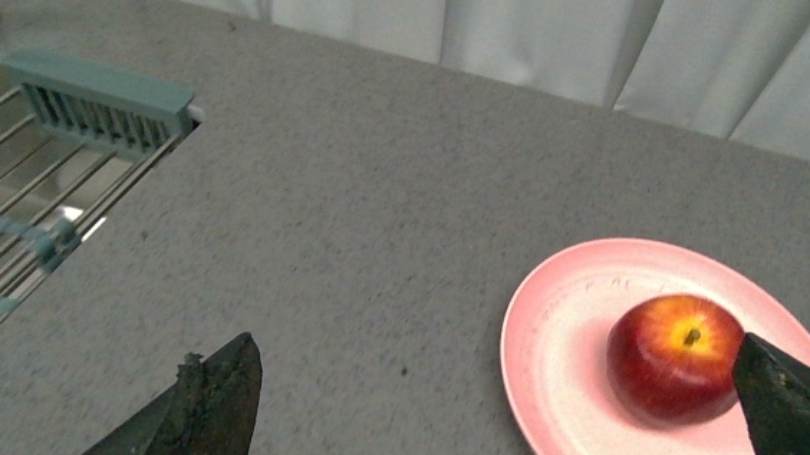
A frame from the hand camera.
1. Relative to the apple, does the gripper go away from or toward it when sliding slightly left in the camera's view?
away from
2. For a person standing where the camera is and facing the same way, which hand, left or right, is farther from the apple?
left
